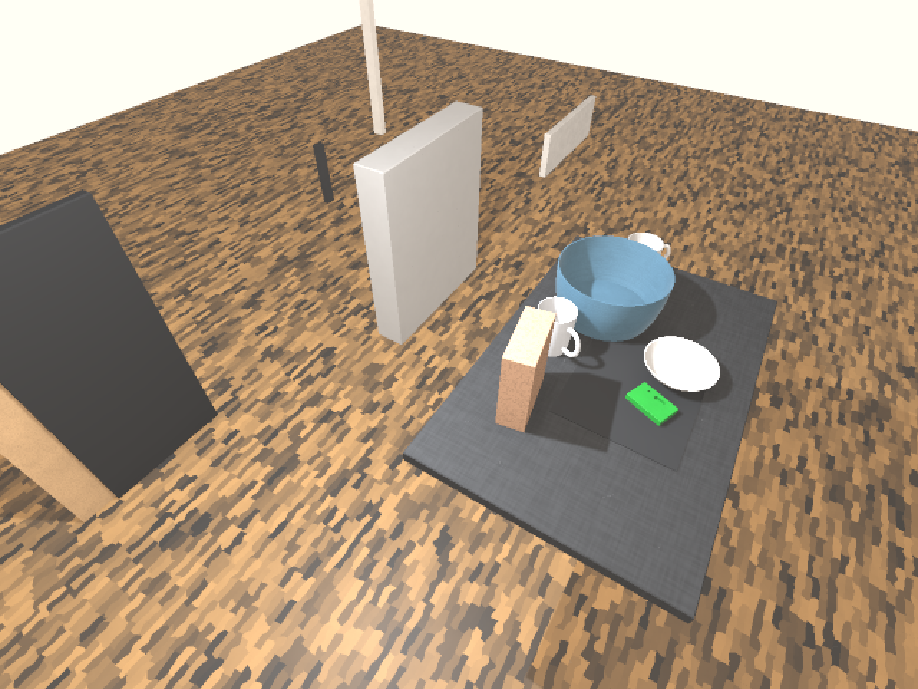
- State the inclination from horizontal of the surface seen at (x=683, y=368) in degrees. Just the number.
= 1
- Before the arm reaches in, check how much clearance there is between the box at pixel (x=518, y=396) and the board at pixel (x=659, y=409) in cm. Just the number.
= 16.1
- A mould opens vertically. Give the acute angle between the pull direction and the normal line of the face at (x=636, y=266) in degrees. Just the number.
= 82
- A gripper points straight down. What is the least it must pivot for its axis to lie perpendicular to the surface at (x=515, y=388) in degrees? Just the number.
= 90
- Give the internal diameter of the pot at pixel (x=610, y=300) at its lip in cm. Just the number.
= 23.9
